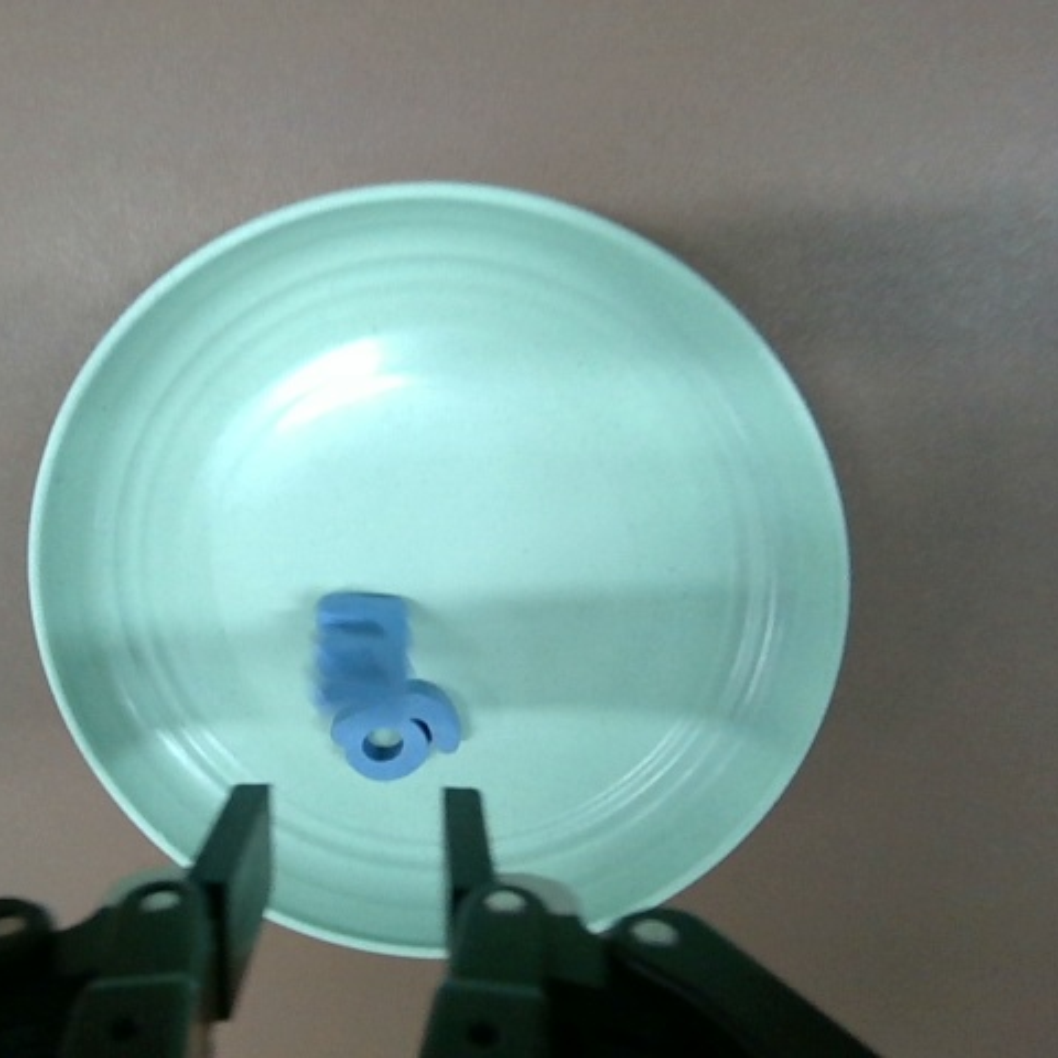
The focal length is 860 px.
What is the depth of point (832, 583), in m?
0.20
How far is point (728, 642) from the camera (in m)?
0.22
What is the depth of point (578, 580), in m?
0.23
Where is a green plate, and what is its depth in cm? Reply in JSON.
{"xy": [622, 400], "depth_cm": 20.8}
